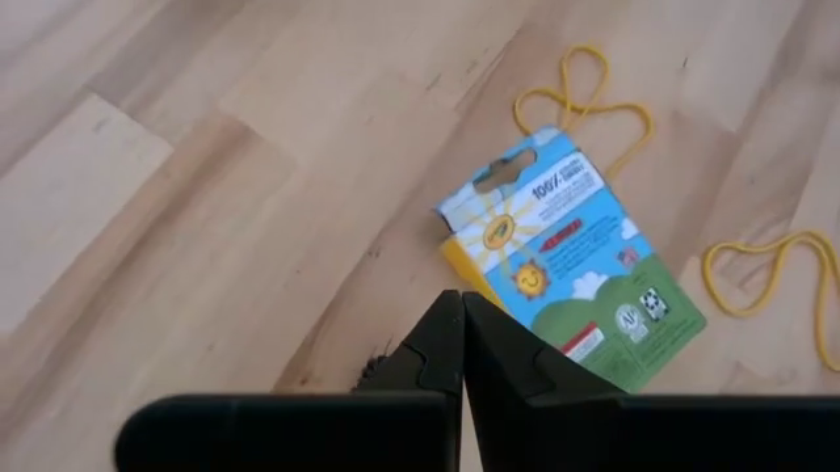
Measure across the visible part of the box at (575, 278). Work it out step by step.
Actual span ~ 11.0 cm
Edge pixels: (485, 169), (653, 374)
Apparent span = sqrt((653 - 485)**2 + (374 - 169)**2) = 265 px
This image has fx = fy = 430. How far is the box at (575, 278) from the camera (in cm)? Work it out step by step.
Depth = focal length * actual span / apparent span = 430 * 11.0 / 265 = 17.8 cm
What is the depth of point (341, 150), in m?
0.195
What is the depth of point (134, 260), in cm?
17.1
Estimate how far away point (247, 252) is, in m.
0.180
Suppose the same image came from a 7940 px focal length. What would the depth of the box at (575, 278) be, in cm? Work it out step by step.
Depth = focal length * actual span / apparent span = 7940 * 11.0 / 265 = 329.6 cm
